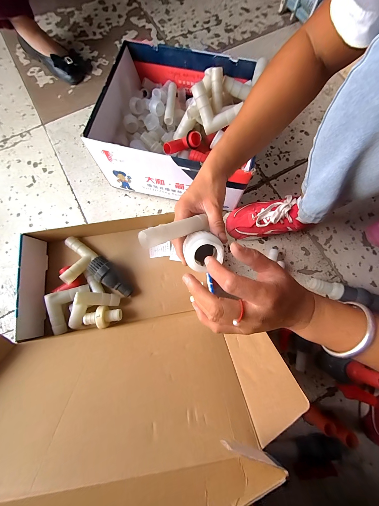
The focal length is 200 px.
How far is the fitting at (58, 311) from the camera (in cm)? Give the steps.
Edges: (44, 301), (89, 290)
Actual size: about 10.6 cm
Size in pixels = sqrt((89 - 44)^2 + (301 - 290)^2) = 46 px
Depth = focal length * actual size / size in pixels = 200 * 10.6 / 46 = 46.1 cm
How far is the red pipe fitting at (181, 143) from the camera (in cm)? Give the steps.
Edges: (164, 153), (201, 136)
Actual size: about 9.3 cm
Size in pixels = sqrt((201 - 164)^2 + (153 - 136)^2) = 41 px
Depth = focal length * actual size / size in pixels = 200 * 9.3 / 41 = 45.4 cm
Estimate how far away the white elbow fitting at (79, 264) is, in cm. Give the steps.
Edges: (88, 246), (59, 278)
Actual size: about 10.5 cm
Size in pixels = sqrt((88 - 59)^2 + (278 - 246)^2) = 43 px
Depth = focal length * actual size / size in pixels = 200 * 10.5 / 43 = 48.8 cm
